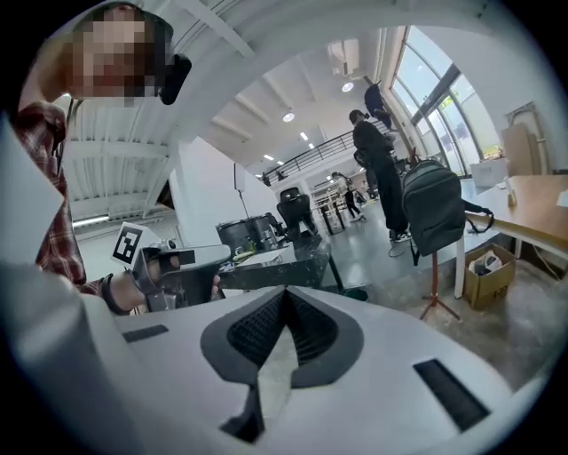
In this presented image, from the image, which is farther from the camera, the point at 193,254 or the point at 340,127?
the point at 340,127

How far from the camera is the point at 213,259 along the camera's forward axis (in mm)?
180

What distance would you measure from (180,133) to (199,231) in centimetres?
150.2

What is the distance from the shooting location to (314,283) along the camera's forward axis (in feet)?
2.063

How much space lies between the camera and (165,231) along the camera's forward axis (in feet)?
12.318

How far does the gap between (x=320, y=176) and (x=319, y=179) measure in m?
0.164

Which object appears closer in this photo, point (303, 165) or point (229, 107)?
point (229, 107)

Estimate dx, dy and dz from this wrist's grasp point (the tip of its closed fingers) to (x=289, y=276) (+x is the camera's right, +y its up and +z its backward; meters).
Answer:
(0.022, -0.226, -0.572)

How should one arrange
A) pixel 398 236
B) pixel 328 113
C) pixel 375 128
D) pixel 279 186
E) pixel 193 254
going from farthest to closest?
pixel 279 186, pixel 328 113, pixel 398 236, pixel 375 128, pixel 193 254

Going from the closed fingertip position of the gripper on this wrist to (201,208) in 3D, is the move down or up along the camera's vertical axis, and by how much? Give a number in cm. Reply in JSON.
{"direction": "up", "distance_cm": 25.7}

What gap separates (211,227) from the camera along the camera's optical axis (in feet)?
5.469

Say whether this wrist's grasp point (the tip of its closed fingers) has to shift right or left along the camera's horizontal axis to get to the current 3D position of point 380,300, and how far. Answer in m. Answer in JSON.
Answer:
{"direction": "right", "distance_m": 0.830}

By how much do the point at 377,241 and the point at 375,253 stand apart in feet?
1.323

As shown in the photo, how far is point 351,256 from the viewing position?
1672 mm

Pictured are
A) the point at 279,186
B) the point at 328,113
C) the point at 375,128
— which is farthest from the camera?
the point at 279,186

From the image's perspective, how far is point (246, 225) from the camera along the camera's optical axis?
7.838 feet

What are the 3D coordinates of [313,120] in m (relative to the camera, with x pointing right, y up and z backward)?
(1.208, 4.681, -5.150)

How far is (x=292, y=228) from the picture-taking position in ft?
6.661

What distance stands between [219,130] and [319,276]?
6615mm

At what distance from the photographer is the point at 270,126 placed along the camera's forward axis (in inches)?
212.85

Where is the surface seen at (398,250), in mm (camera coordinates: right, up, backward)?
(1270, -302, -1267)

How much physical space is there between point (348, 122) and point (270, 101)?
3536mm

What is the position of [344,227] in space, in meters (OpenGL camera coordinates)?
(1.456, -0.104, -3.232)

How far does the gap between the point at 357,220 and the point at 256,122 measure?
5775 mm

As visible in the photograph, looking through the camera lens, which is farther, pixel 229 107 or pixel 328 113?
pixel 328 113

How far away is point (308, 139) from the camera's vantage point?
5.915 m

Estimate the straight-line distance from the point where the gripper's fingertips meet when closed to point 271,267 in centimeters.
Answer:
64.6
